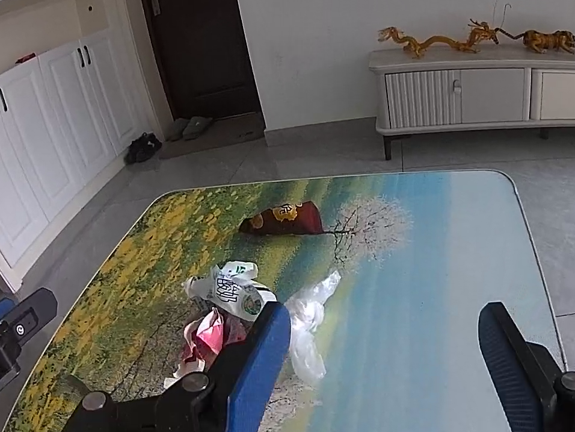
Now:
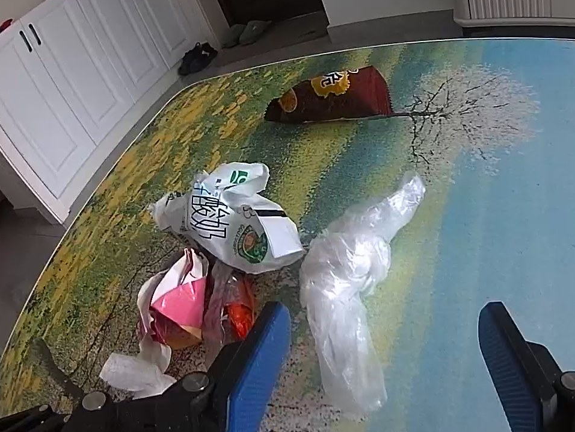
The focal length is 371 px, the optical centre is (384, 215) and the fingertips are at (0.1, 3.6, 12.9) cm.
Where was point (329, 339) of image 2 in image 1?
[296, 349]
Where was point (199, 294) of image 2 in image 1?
[221, 332]
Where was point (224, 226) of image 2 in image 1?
[236, 295]
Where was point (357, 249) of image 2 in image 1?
[307, 306]
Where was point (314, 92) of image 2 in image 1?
[274, 217]
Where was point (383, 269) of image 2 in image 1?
[320, 318]
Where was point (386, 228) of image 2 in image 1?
[321, 296]
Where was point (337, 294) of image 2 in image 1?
[298, 328]
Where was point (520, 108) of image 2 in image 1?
[401, 226]
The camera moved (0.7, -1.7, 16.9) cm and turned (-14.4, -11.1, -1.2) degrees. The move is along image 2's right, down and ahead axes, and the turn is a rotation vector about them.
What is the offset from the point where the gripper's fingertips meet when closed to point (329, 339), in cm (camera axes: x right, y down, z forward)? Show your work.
In image 1: (296, 349)
Lens distortion: too large to triangulate
Depth by eye ≈ 14.1 cm
Right of the camera ≈ -2.2 cm
Down from the camera ≈ 5.0 cm
Offset = (right, down, depth) − fingertips = (-2.2, 5.0, 14.1) − (0.1, 3.6, 12.9) = (-2.3, 1.4, 1.2) cm
Between the fingers? maybe
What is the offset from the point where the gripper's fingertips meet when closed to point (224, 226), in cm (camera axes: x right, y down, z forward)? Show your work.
In image 1: (236, 295)
Lens distortion: too large to triangulate
Depth by eye ≈ 16.7 cm
Right of the camera ≈ -7.7 cm
Down from the camera ≈ 0.5 cm
Offset = (right, down, depth) − fingertips = (-7.7, 0.5, 16.7) − (0.1, 3.6, 12.9) = (-7.8, -3.1, 3.8) cm
Between the fingers? no
